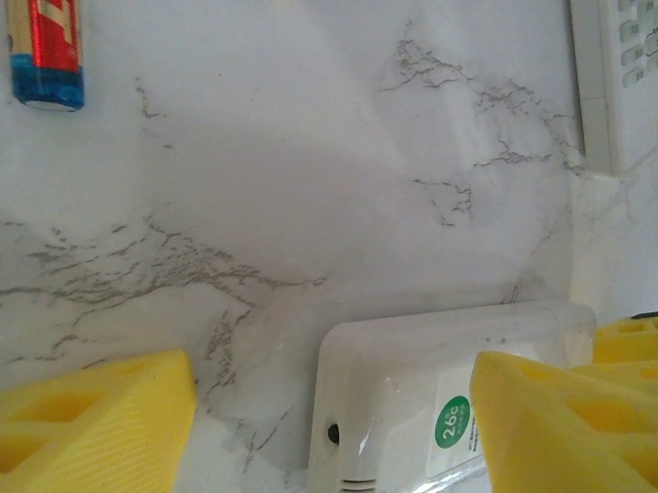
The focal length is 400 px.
Q1. Measure the sideways offset of the battery @ column 46, row 51 from the jaws.
A1. 0.046 m to the left, approximately.

